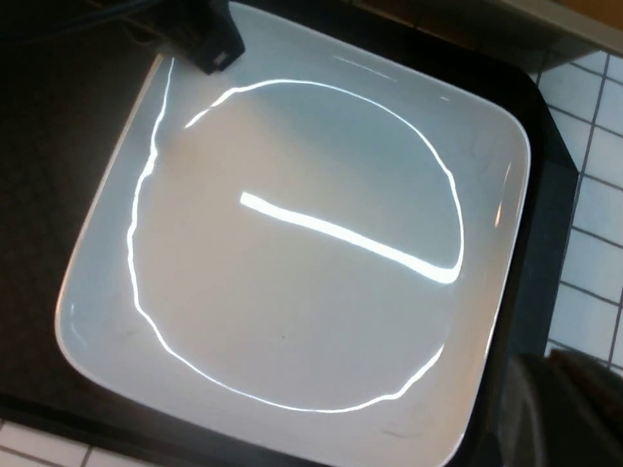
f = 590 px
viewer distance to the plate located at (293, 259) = 35.8 cm
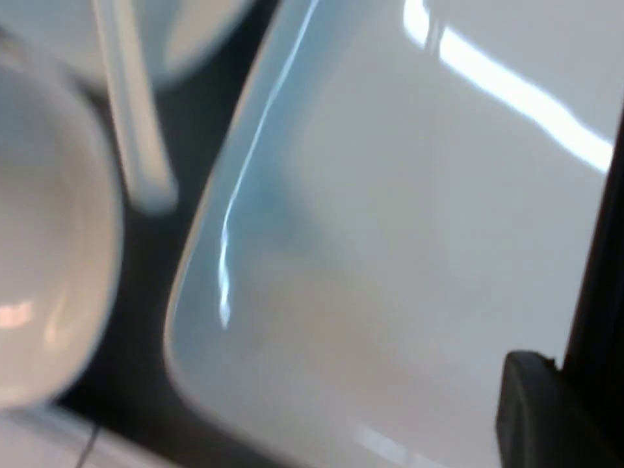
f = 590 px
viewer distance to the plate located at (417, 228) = 23.8 cm
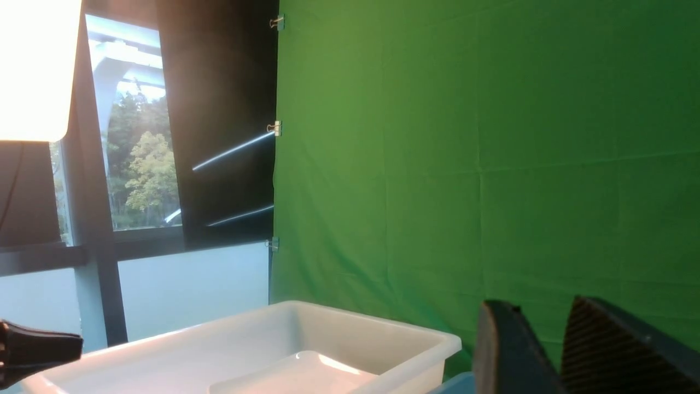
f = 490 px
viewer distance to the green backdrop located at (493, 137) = 73.9 cm
